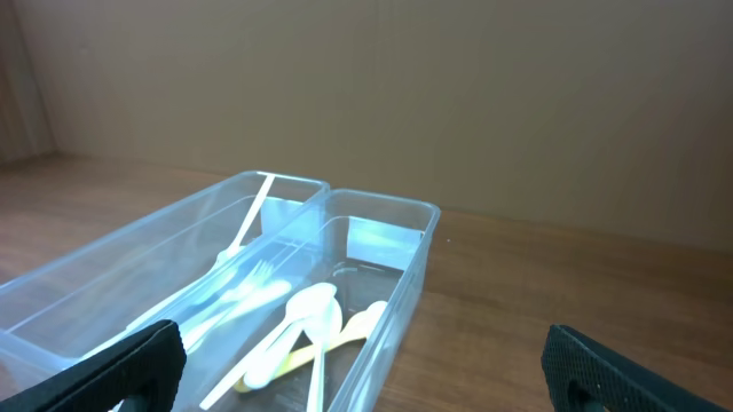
Is the fingertip distance to the container @ (x=72, y=304) shorter than 80 centimetres? Return a boolean.
True
How far do I shift left or right to line up with the white spoon @ (x=309, y=301) (cm)? Roughly is fine.
6 centimetres to the left.
The white spoon @ (x=309, y=301) — how far ahead of the fingertips along the approach axis (cm)? Roughly is fine.
23 centimetres.
